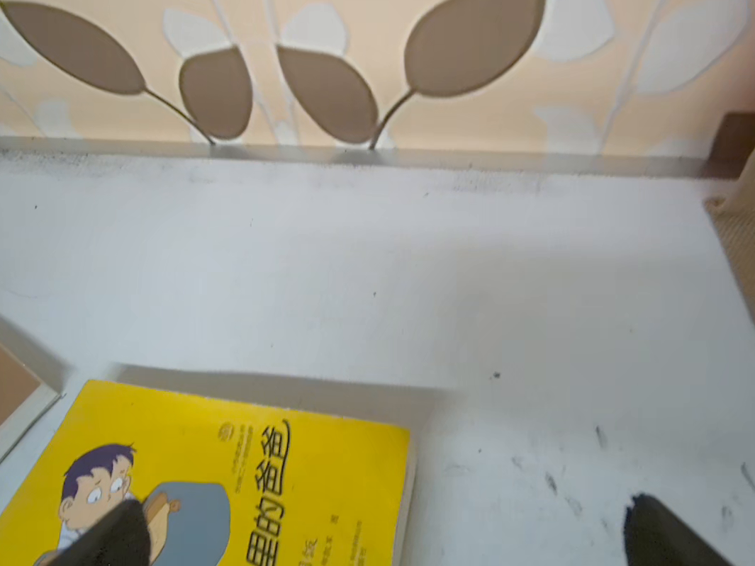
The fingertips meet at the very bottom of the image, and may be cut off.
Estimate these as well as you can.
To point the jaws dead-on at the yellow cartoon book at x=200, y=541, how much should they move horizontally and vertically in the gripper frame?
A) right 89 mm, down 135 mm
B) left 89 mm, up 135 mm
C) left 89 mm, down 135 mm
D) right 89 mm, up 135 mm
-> C
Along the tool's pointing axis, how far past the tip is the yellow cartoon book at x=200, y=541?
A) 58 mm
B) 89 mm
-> B
